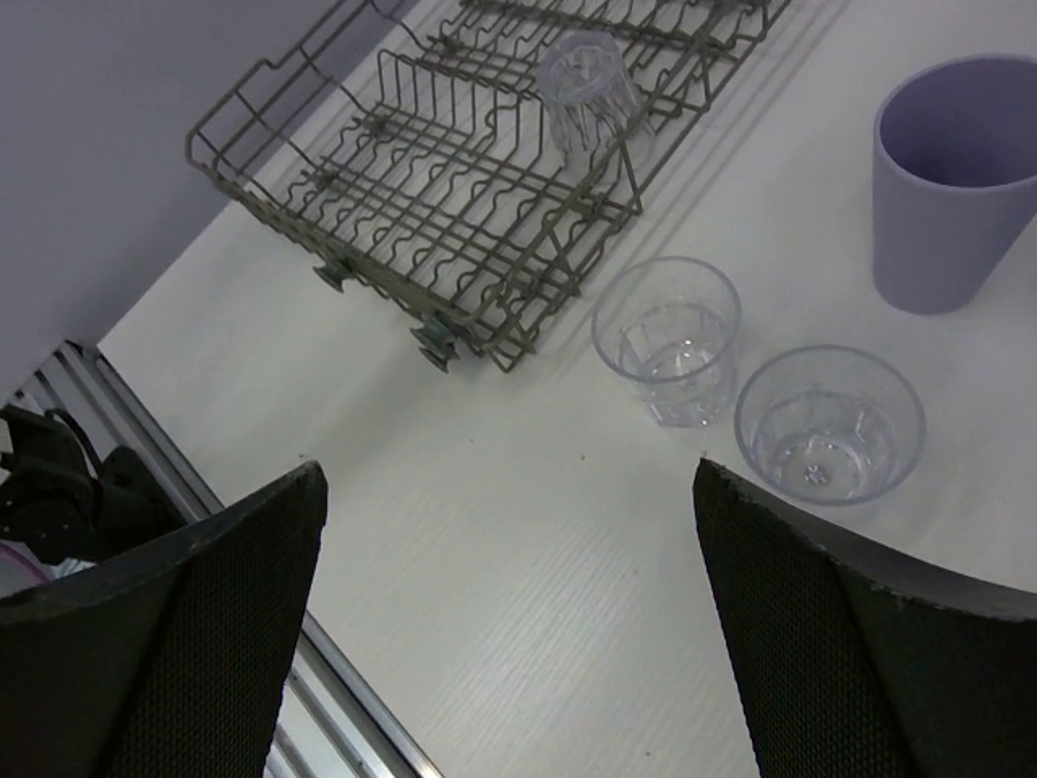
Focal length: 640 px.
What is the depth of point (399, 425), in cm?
49.6
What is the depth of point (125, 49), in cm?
62.2
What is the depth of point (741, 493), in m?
0.122
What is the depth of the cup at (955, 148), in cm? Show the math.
Physical span ≈ 13.8 cm
Edge pixels: (955, 60), (955, 308)
Apparent span = 308 - 60 = 248 px
Depth = focal length · physical span / apparent span = 640 · 13.8 / 248 = 35.6 cm
